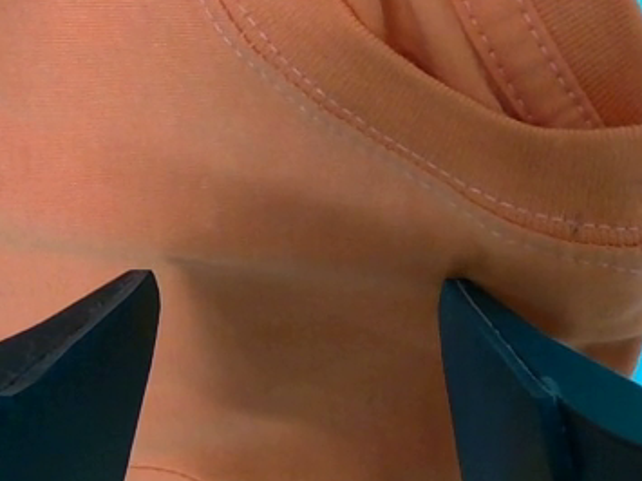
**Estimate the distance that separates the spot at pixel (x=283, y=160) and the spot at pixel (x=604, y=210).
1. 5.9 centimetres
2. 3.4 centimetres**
1

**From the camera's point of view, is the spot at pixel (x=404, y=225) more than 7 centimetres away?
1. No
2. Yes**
2

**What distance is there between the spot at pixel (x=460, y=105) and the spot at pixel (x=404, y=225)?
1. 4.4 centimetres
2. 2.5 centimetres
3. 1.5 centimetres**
2

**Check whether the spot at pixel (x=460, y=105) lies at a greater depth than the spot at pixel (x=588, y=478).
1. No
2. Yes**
2

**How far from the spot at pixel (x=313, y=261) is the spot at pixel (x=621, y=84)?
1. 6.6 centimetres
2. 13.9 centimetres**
1

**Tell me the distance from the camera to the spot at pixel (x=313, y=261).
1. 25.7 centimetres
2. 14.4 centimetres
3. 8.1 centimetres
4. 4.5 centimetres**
2

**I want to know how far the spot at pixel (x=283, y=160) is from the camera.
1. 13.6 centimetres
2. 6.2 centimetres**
1

